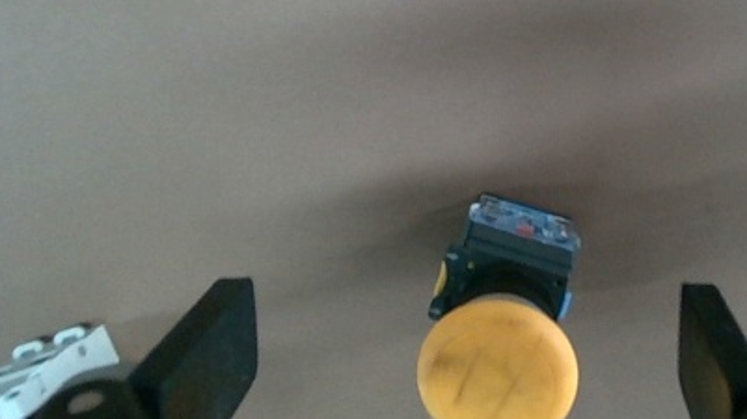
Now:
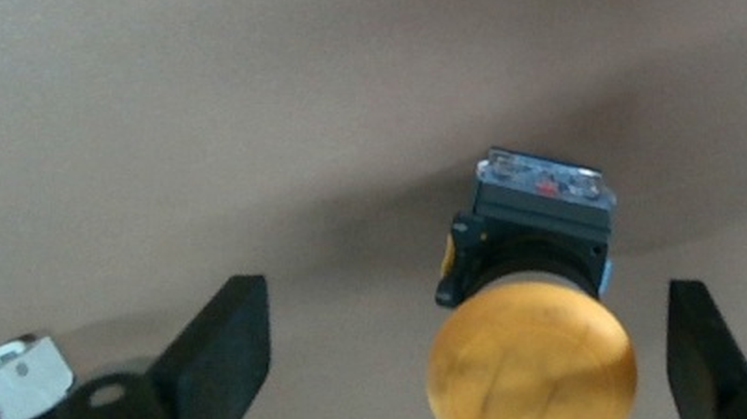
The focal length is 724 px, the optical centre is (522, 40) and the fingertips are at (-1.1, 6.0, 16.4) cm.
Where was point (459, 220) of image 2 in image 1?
[451, 251]
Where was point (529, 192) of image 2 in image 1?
[510, 232]
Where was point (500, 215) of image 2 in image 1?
[484, 249]
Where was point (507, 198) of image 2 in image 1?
[492, 235]
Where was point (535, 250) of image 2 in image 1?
[509, 278]
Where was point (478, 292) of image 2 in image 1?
[461, 306]
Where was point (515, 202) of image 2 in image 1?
[497, 239]
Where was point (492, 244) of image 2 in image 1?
[476, 272]
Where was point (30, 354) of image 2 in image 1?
[88, 339]
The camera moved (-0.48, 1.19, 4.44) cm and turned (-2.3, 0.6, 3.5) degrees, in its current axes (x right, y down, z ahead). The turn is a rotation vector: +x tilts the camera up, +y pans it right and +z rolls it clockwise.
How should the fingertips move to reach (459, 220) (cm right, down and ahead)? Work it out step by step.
In image 1: (451, 251)
Lens distortion: small
Corrected for the turn = (451, 251) rotated by (2.3, -0.6, -3.5) degrees = (456, 224)
Shift in y = 224 - 220 = 4 px, too small to triangulate
Depth ≈ 16.8 cm
Right of the camera = (x - centre x) × depth / focal length = (459 - 522) × 16.8 / 724 = -1.5 cm
Down from the camera = (y - centre y) × depth / focal length = (220 - 40) × 16.8 / 724 = 4.2 cm
From the fingertips = (right, down, depth) - fingertips = (-1.5, 4.2, 16.8) - (-1.1, 6.0, 16.4) = (-0.4, -1.8, 0.4) cm
Would the fingertips close on that exact spot? maybe
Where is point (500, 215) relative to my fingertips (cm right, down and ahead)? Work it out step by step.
In image 1: (484, 249)
Lens distortion: small, but the shift is too small to rely on once the turn is undone
Depth ≈ 16.9 cm
Right of the camera = (x - centre x) × depth / focal length = (500 - 522) × 16.9 / 724 = -0.5 cm
Down from the camera = (y - centre y) × depth / focal length = (215 - 40) × 16.9 / 724 = 4.1 cm
From the fingertips = (right, down, depth) - fingertips = (-0.5, 4.1, 16.9) - (-1.1, 6.0, 16.4) = (0.6, -1.9, 0.5) cm
Would the fingertips close on that exact spot? maybe
